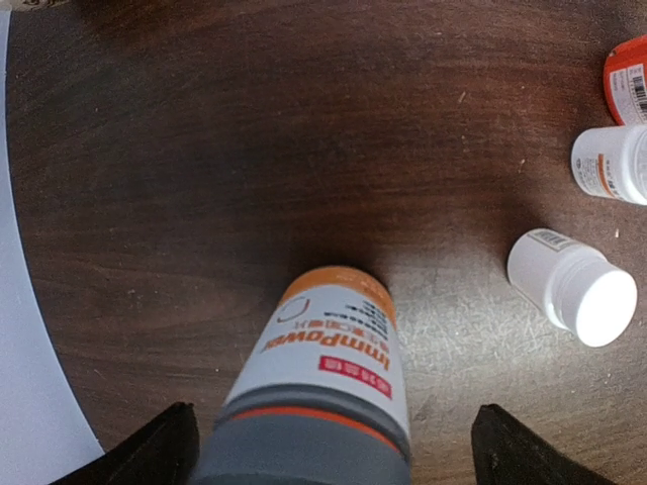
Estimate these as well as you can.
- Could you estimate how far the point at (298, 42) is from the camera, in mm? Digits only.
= 129
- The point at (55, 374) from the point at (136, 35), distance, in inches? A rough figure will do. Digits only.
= 10
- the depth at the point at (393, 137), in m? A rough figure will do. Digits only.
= 0.14
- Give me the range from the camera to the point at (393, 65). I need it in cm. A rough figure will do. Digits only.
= 13
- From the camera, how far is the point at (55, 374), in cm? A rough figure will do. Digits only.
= 20
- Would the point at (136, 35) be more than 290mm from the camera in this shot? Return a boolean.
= False
